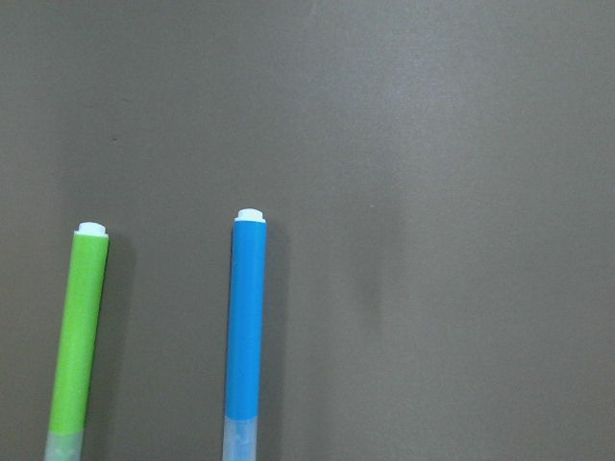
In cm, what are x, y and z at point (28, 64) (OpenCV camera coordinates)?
(-14.5, -8.5, 22.9)

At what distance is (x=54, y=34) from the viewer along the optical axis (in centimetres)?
23.1

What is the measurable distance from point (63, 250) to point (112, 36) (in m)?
0.113

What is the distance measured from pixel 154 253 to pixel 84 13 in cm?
13.2

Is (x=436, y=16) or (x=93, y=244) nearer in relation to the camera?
(x=93, y=244)

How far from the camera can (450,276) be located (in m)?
0.224

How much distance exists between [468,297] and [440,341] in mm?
26

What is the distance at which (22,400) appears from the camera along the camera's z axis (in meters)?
0.215

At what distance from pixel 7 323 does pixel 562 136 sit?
297 mm

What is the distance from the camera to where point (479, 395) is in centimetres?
21.9

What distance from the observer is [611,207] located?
0.748 feet

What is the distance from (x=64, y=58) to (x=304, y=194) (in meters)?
0.143

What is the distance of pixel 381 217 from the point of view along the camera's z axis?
0.225m

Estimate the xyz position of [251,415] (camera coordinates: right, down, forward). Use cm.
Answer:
(-2.6, 8.7, 20.6)

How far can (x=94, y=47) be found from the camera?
0.756ft

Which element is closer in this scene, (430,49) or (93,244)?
(93,244)

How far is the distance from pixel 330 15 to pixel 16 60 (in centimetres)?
16.5

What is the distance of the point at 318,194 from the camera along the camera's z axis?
0.741ft

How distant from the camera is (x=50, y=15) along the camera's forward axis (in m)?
0.232

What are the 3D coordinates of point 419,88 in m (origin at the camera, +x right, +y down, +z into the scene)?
(0.058, -0.073, 0.231)
